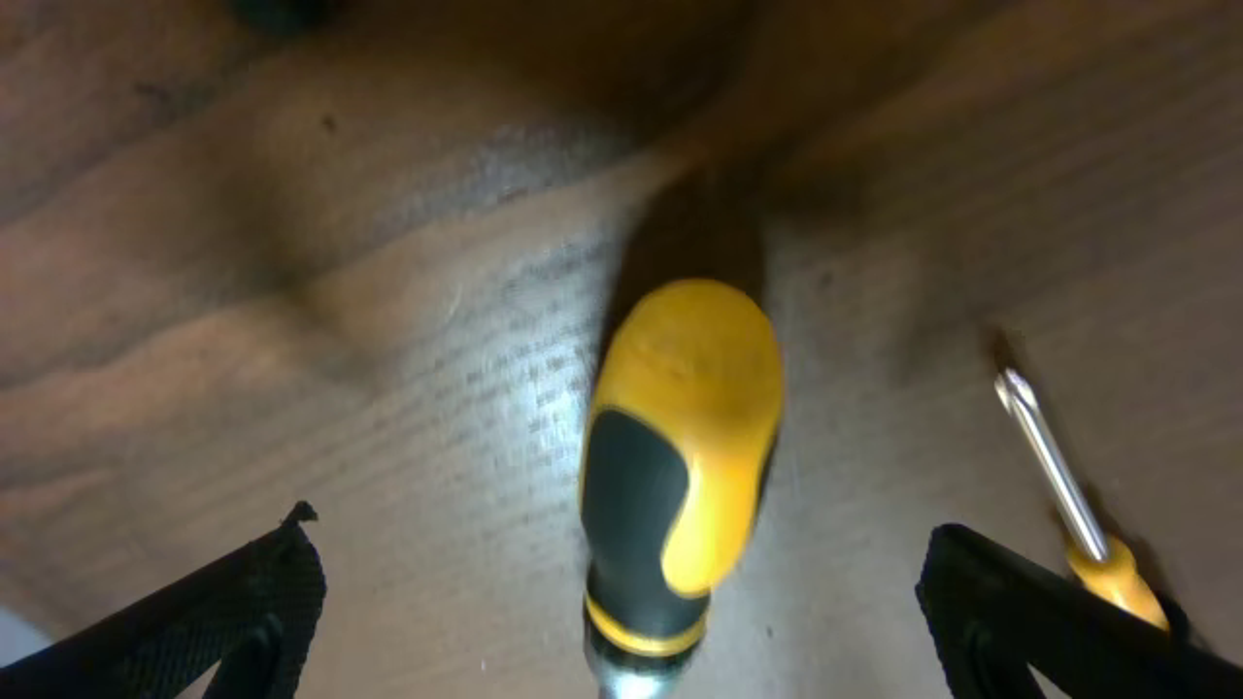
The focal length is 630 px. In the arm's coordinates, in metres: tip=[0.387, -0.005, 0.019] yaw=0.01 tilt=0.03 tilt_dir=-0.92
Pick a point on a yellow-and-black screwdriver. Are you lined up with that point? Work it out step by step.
Yellow-and-black screwdriver: pixel (684, 418)
Spot straight below the gripper: (614, 561)
Error right in the image: about 0.009 m
Error up in the image: about 0.028 m
Image right, in the arm's axes = (cos(yaw), sin(yaw)) = (cos(0.01), sin(0.01)) = (1.000, 0.010)
Image up, in the arm's axes = (-sin(yaw), cos(yaw)) = (-0.010, 1.000)
Move = error right * image right + error up * image up = 0.009 * (1.000, 0.010) + 0.028 * (-0.010, 1.000) = (0.009, 0.028) m
Target = tip + move = (0.387, -0.005) + (0.009, 0.028) = (0.396, 0.023) m
Length of the move = sqrt(0.009^2 + 0.028^2) = 0.029 m
Lined up (within 0.02 m)? 0.029 >= 0.02, so no
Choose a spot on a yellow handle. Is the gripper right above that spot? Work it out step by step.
Yellow handle: pixel (1111, 579)
Spot straight below the gripper: (614, 561)
Error right in the image: about 0.097 m
Error up in the image: about -0.021 m
Image right, in the arm's axes = (cos(yaw), sin(yaw)) = (cos(0.01), sin(0.01)) = (1.000, 0.010)
Image up, in the arm's axes = (-sin(yaw), cos(yaw)) = (-0.010, 1.000)
Move = error right * image right + error up * image up = 0.097 * (1.000, 0.010) + (-0.021) * (-0.010, 1.000) = (0.097, -0.020) m
Target = tip + move = (0.387, -0.005) + (0.097, -0.020) = (0.484, -0.025) m
Length of the move = sqrt(0.097^2 + (-0.020)^2) = 0.099 m
Lined up (within 0.02 m)? 0.099 >= 0.02, so no
